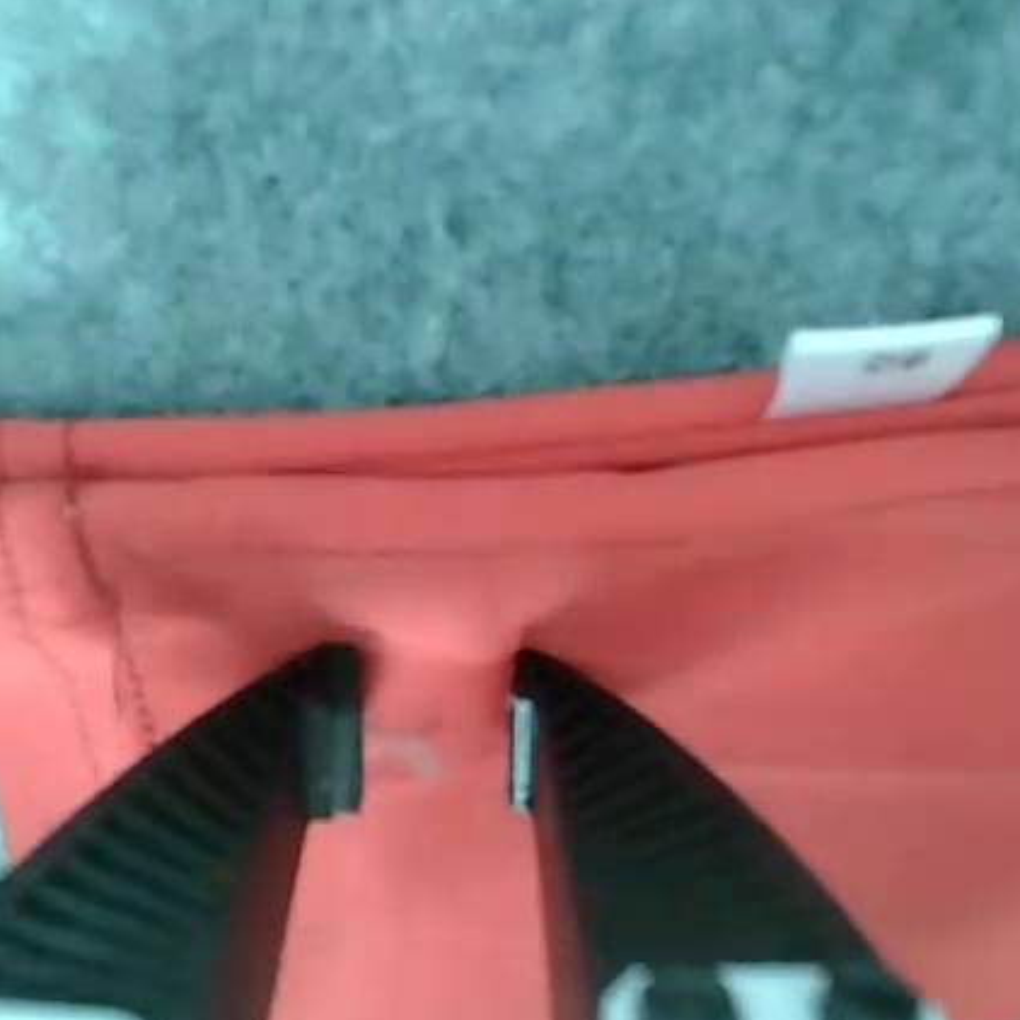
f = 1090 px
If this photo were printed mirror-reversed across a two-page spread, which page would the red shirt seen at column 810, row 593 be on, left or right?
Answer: Left
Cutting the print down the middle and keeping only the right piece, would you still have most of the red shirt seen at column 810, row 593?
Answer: Yes
